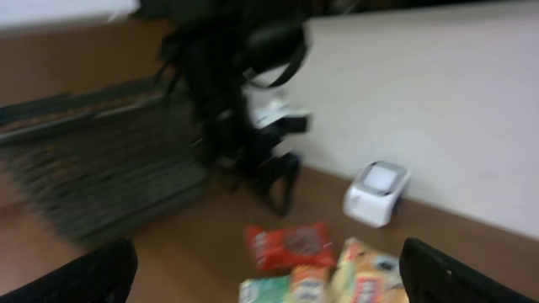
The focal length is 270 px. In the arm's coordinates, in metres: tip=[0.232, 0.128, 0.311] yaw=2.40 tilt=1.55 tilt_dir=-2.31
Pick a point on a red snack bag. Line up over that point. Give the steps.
Red snack bag: at (289, 247)
Spot straight below the gripper: below the image
Offset right in the image: about 0.011 m
Offset up in the image: about 0.285 m
Image right, in the arm's axes = (cos(yaw), sin(yaw)) = (cos(2.40), sin(2.40)) = (-0.737, 0.675)
Image up, in the arm's axes = (-sin(yaw), cos(yaw)) = (-0.675, -0.737)
Move = offset right * image right + offset up * image up = 0.011 * (-0.737, 0.675) + 0.285 * (-0.675, -0.737) = (-0.200, -0.203) m
New position = tip + move = (0.232, 0.128) + (-0.200, -0.203) = (0.032, -0.075) m
Distance to move = sqrt((-0.200)^2 + (-0.203)^2) = 0.285 m
Lined up to begin with (within 0.02 m)? 0.285 >= 0.02, so no
